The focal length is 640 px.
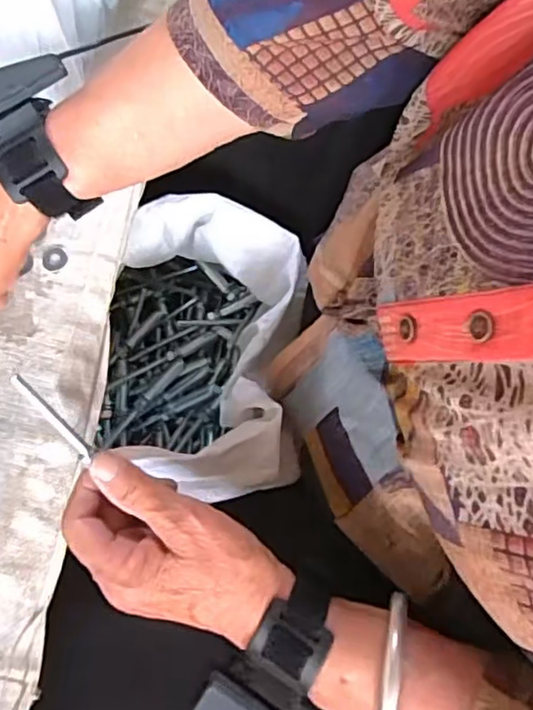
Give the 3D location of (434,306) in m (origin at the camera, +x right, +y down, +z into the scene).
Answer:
(0.075, -0.023, 0.292)

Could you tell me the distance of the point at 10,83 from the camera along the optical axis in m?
0.331

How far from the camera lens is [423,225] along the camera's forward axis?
0.301m

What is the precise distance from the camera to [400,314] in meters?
0.312

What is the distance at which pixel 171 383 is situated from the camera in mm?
599

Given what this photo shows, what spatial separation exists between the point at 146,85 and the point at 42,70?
0.218ft

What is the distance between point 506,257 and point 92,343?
281 millimetres

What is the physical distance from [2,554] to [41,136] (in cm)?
25.0

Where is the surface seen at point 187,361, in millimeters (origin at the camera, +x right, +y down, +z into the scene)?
(-76, 4, 603)

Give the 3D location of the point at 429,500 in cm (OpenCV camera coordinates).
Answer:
(7.7, 6.7, 32.2)

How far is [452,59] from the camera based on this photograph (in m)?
0.285

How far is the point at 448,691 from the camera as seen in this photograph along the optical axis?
0.333 meters

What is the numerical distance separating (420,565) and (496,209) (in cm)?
22.5

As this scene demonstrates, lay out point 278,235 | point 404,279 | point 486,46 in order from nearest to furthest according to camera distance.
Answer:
1. point 486,46
2. point 404,279
3. point 278,235

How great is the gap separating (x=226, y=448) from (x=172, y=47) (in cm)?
26.0

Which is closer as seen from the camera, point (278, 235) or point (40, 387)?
point (40, 387)

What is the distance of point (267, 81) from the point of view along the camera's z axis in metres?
0.315

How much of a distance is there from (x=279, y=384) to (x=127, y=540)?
18.2 centimetres

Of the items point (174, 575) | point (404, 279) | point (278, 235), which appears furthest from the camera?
point (278, 235)

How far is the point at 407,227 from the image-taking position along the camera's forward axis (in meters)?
0.311

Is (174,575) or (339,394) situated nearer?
(174,575)

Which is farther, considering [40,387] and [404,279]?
[40,387]

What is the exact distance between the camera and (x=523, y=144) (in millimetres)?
254
